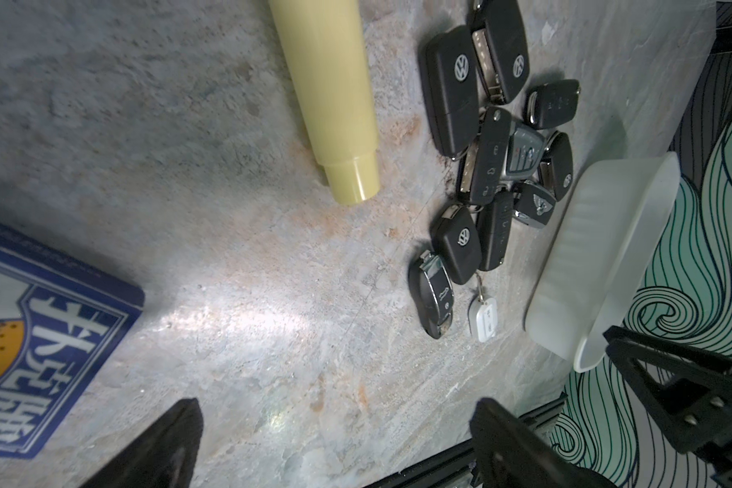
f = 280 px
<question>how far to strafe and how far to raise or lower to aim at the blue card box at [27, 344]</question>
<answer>Needs 9.3 centimeters left and 2.7 centimeters up to point at the blue card box at [27, 344].</answer>
